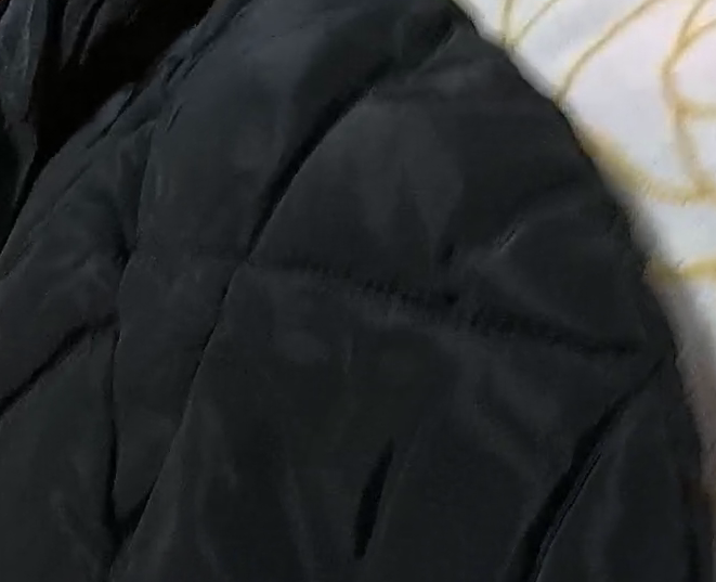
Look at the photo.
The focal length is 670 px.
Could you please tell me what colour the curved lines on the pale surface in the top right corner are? The curved lines are a yellowish gold.
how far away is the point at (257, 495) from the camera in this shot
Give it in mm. Its depth is about 116mm.
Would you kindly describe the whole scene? A dark, quilted, padded piece of fabric that looks like part of a jacket fills most of the view, with seams and creases running across it. Behind it, at the upper right, is a whitish surface with a looping golden pattern.
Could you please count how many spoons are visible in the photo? There are no spoons visible in the photo.
